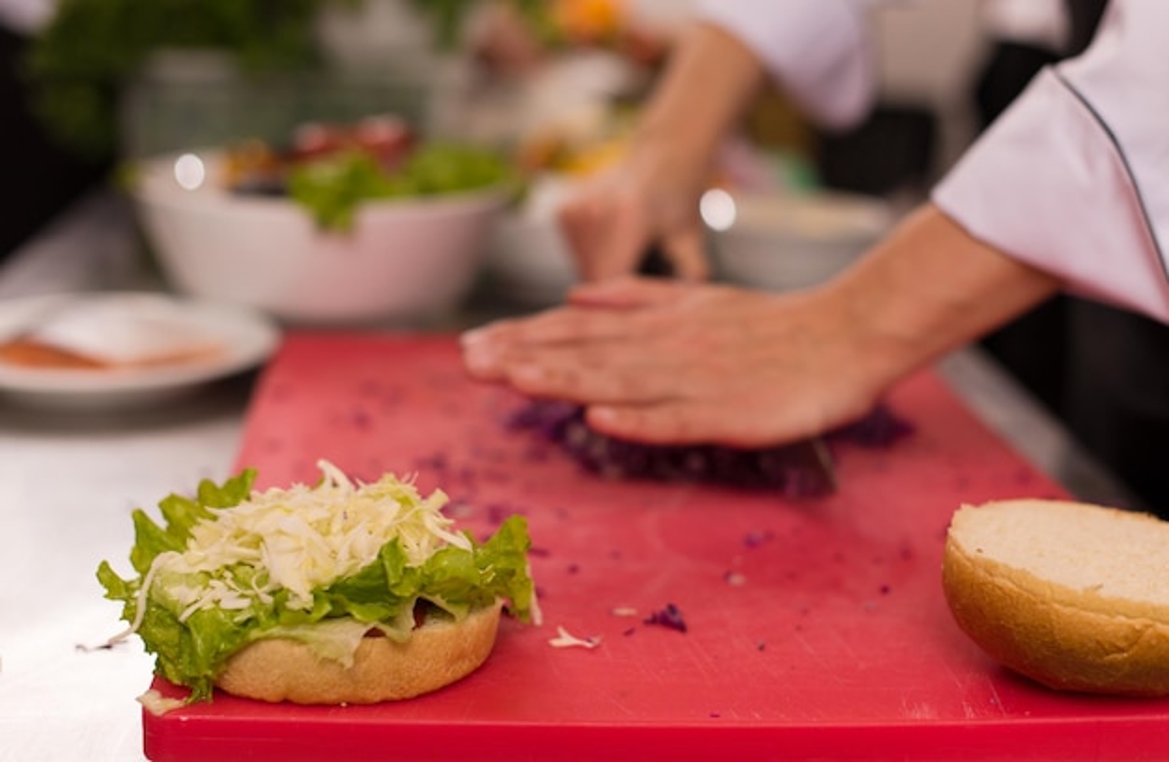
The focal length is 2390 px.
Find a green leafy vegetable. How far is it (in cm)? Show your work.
Position in the image: (348, 591)
Edges: (105, 587), (527, 550)
Apparent size = √((527 − 105)² + (587 − 550)²) = 424 px
Real size ≈ 16.2 cm
Depth = focal length × real size / apparent size = 2390 × 16.2 / 424 = 91.3 cm
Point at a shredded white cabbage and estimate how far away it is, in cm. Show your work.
Position in the image: (305, 540)
Edges: (144, 581), (447, 499)
Apparent size = √((447 − 144)² + (581 − 499)²) = 314 px
Real size ≈ 12.1 cm
Depth = focal length × real size / apparent size = 2390 × 12.1 / 314 = 92.1 cm
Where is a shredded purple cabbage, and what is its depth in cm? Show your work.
Position in the image: (701, 456)
Edges: (507, 423), (906, 434)
Apparent size = √((906 − 507)² + (434 − 423)²) = 399 px
Real size ≈ 20.2 cm
Depth = focal length × real size / apparent size = 2390 × 20.2 / 399 = 121.0 cm
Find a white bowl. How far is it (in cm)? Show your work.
Position in the image: (312, 256)
Edges: (144, 230), (477, 268)
Apparent size = √((477 − 144)² + (268 − 230)²) = 335 px
Real size ≈ 20.9 cm
Depth = focal length × real size / apparent size = 2390 × 20.9 / 335 = 149.1 cm
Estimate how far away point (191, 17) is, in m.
1.726
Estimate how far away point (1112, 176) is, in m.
1.096
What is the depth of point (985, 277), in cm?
116.2
